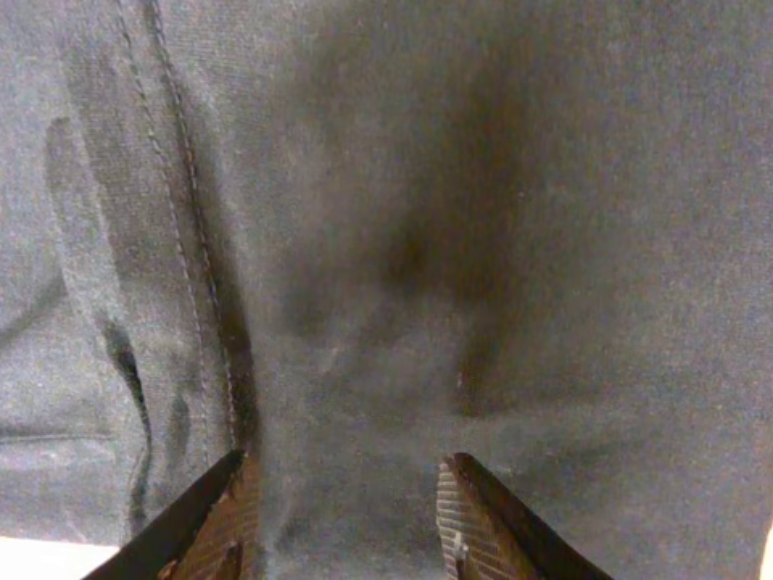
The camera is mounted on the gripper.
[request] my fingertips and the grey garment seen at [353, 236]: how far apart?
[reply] Distance is 66 mm.
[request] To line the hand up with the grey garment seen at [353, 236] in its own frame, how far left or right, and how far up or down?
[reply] Go 2 mm right and 26 mm up.
